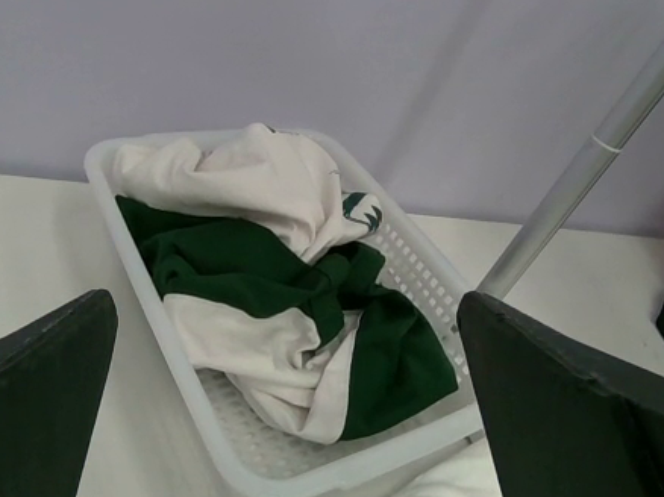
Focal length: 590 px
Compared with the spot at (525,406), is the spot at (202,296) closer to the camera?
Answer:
No
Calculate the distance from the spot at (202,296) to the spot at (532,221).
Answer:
26.5 centimeters
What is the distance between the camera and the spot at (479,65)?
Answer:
63.5 centimeters
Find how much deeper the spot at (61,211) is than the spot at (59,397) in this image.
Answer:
46.0 centimeters
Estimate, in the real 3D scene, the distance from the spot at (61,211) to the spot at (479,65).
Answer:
45.9 centimeters
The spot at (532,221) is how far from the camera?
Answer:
47.9 centimeters
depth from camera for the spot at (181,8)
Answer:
51.6 centimeters
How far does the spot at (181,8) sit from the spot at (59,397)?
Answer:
48.0 centimeters
